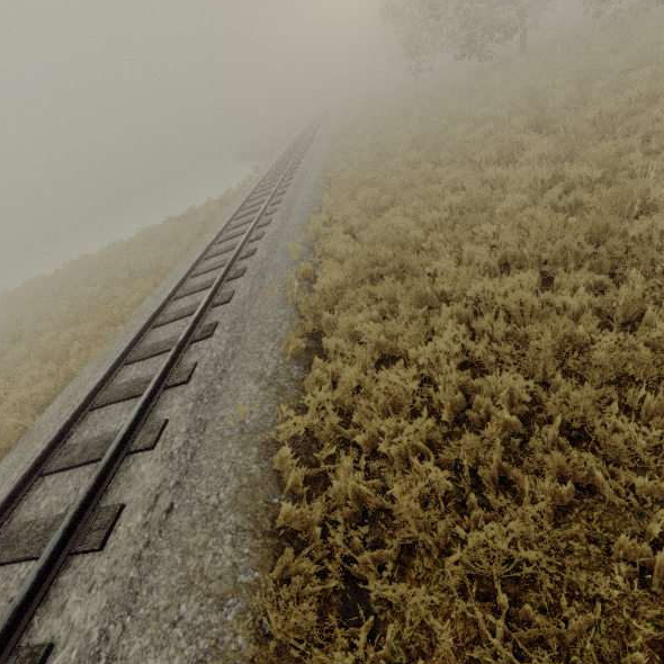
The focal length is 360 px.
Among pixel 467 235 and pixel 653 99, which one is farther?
pixel 653 99

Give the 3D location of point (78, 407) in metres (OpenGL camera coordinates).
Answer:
(-4.18, -1.25, -5.92)

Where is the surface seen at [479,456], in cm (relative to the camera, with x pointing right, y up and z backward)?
(141, -118, -343)

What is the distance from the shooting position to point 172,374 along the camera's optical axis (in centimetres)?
595

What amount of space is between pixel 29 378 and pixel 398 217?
34.0 ft

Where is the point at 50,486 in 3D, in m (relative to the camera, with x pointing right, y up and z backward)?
(-3.83, -2.10, -4.88)

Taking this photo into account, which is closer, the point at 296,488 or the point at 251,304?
the point at 296,488

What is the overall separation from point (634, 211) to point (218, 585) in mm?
7331

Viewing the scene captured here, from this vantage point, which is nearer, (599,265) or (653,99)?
(599,265)

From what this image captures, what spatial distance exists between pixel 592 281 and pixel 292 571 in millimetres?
4927

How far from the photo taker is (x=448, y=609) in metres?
2.83

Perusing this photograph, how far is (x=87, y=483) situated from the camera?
13.9 ft

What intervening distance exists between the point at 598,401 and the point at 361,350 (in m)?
2.82

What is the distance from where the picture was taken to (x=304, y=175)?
16883mm

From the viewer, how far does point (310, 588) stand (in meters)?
2.87

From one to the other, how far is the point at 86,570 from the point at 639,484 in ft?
16.6

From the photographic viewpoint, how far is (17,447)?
21.3ft

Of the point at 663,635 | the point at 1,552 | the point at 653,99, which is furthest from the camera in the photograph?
the point at 653,99

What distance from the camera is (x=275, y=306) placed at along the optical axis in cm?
704

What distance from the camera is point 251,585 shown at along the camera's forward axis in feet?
10.4

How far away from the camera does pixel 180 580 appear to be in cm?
327

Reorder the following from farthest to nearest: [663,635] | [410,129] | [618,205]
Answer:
1. [410,129]
2. [618,205]
3. [663,635]
